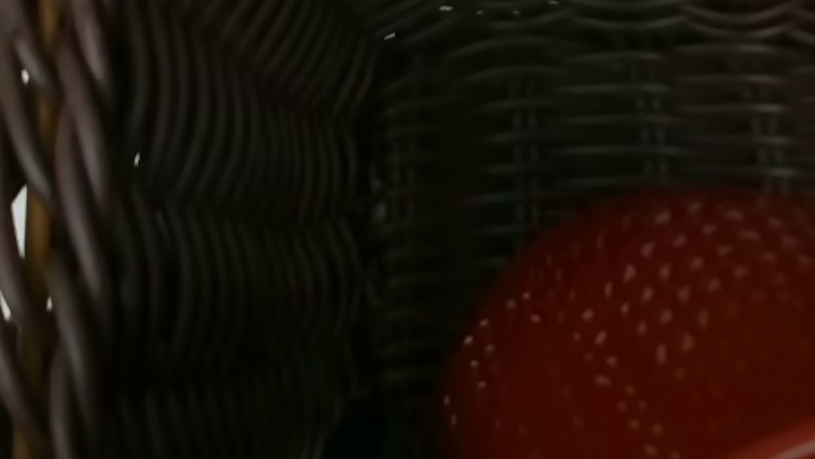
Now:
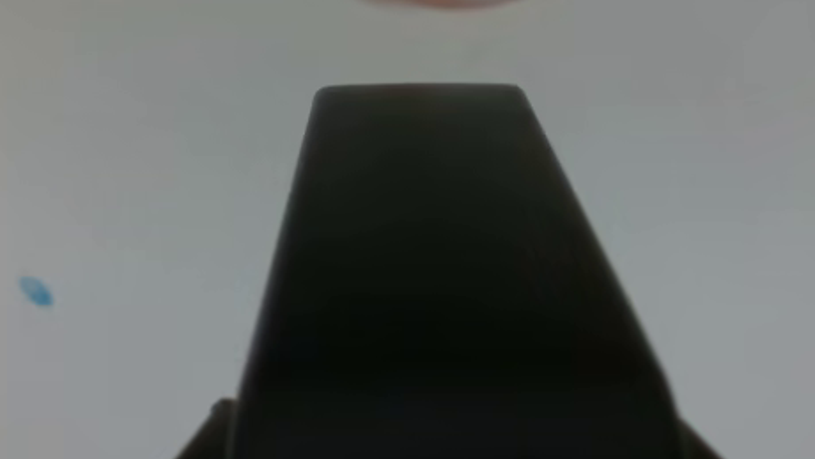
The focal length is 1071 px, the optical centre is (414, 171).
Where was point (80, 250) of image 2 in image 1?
out of view
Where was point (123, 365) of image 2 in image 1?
out of view
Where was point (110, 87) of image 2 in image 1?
out of view
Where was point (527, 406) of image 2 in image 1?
moved
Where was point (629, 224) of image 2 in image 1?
out of view
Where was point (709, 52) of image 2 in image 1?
out of view
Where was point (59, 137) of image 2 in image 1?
out of view
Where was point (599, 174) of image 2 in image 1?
out of view
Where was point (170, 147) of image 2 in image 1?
out of view
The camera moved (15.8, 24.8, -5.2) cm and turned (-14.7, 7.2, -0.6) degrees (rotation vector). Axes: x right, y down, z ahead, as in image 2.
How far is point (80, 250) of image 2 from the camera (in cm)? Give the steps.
Same point in image 1: out of view, so can't triangulate
Estimated depth ≈ 31.2 cm
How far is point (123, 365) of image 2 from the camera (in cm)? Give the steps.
Same point in image 1: out of view, so can't triangulate
Estimated depth ≈ 32.2 cm
